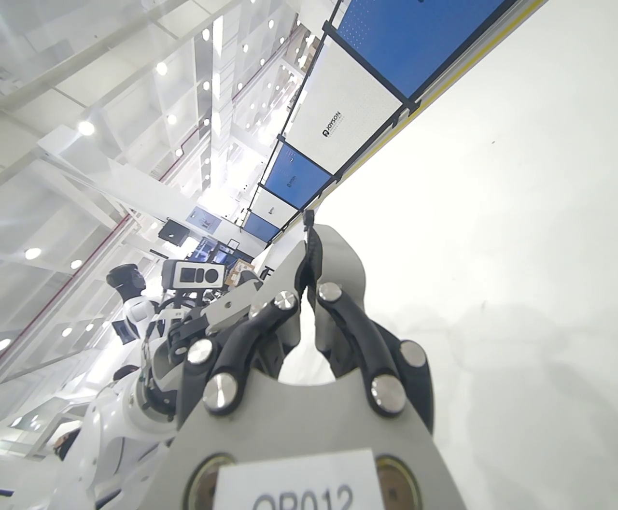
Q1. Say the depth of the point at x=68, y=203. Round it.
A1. 355 cm.

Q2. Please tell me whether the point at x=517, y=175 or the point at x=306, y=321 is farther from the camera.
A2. The point at x=306, y=321.

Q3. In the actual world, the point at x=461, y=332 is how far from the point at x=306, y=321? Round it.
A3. 27 cm.

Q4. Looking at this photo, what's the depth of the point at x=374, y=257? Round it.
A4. 31 cm.

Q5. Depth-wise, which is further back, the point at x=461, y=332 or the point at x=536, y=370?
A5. The point at x=461, y=332.

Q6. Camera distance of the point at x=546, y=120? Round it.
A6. 19 cm.

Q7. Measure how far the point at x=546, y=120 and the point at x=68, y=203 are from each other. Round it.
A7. 558 cm.

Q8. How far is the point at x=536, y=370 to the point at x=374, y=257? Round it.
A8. 21 cm.

